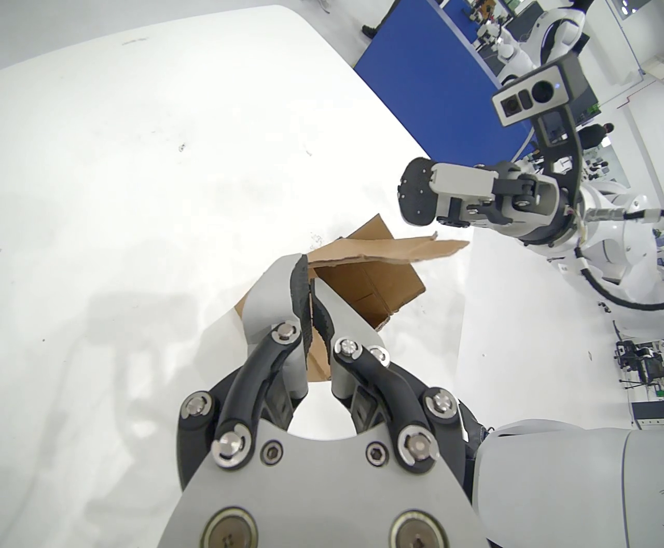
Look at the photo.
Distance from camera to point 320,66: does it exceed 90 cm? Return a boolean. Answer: false
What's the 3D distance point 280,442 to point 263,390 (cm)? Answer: 1.6 cm
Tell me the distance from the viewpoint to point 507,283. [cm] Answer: 224.4 cm
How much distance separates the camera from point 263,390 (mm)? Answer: 73 mm
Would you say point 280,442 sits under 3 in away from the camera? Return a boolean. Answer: true
